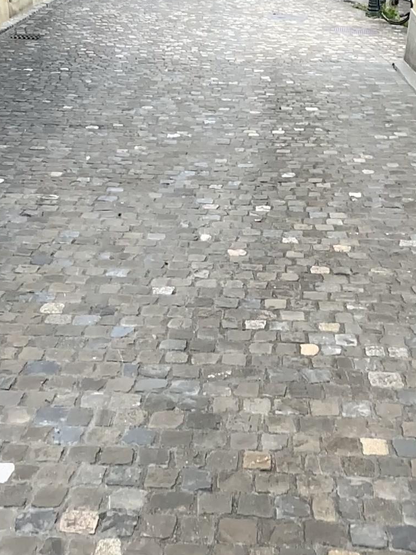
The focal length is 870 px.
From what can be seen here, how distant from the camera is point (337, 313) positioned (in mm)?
3436

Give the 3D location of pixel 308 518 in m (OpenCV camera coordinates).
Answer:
(0.26, 0.61, 2.24)

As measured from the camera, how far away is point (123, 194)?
4.86 metres

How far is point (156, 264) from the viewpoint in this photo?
390 cm

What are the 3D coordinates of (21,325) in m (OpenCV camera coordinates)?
(-0.69, 0.18, 3.28)

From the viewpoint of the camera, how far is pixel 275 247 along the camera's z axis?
13.5 feet

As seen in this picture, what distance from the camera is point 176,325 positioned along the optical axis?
332cm

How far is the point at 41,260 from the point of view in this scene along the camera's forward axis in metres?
3.93

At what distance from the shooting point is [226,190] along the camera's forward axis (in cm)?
496

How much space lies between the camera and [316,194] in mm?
4925

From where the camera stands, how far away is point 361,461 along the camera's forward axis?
8.14ft

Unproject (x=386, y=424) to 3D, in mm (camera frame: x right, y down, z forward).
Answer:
(545, 448, 2664)
